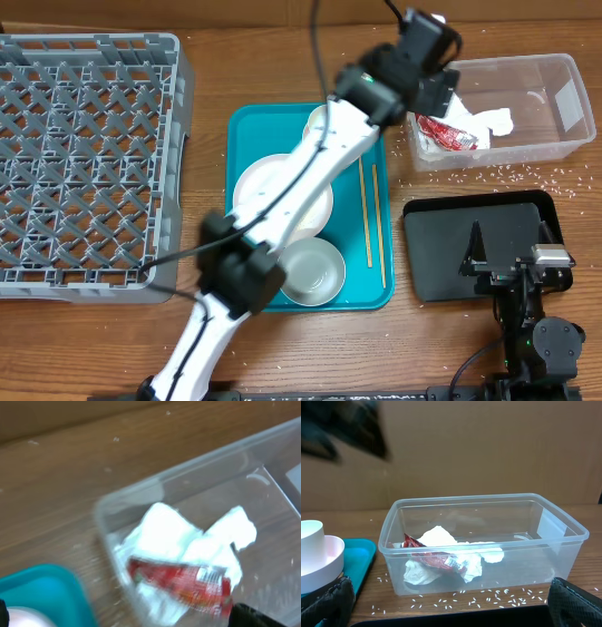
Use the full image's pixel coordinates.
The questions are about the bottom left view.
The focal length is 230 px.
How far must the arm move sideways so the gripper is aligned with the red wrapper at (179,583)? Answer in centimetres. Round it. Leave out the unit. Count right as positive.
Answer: 7
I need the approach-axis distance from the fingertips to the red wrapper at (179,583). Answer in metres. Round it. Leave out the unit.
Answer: 0.15
